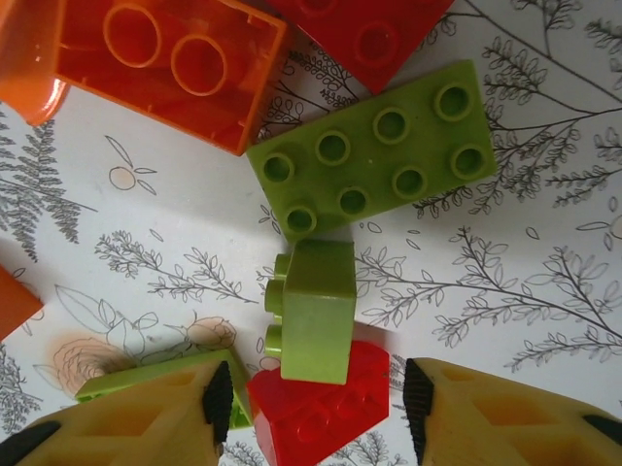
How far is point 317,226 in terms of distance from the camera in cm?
11.1

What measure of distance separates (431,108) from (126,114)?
0.09 m

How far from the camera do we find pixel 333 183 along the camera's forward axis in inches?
4.18

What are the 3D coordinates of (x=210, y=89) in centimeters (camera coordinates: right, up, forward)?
(-2.4, 3.3, 8.8)

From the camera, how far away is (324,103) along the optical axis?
4.22 inches

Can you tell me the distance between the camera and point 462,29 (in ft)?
0.32

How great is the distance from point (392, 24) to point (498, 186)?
0.06 metres

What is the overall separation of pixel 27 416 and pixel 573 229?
9.32 inches

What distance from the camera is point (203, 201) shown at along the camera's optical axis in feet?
0.40

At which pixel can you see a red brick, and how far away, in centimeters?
(340,419), 13.4 centimeters

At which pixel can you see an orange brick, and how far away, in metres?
(165, 58), 0.087 metres

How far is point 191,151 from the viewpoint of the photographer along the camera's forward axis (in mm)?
117

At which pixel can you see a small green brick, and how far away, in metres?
[313, 311], 0.100 metres

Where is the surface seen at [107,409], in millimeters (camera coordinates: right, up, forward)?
(-37, -31, 66)

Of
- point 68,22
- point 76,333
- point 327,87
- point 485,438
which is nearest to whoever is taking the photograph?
point 485,438

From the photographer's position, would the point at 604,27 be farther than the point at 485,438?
Yes

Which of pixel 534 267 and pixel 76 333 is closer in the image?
pixel 534 267

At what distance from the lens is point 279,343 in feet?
0.36

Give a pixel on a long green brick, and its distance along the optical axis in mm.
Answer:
[374, 146], 101 mm

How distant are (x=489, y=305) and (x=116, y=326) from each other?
0.458 feet

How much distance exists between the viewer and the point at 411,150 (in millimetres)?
101
